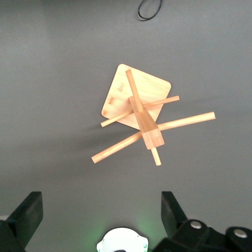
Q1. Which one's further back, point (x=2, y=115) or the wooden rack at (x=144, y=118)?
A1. That's point (x=2, y=115).

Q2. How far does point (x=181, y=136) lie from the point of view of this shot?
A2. That's 64.7 cm.

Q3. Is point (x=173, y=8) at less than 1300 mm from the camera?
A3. Yes.

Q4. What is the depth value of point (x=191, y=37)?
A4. About 56.9 cm.

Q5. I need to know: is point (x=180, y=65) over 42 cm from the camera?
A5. Yes.

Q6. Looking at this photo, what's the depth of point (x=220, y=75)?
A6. Depth: 60.1 cm.

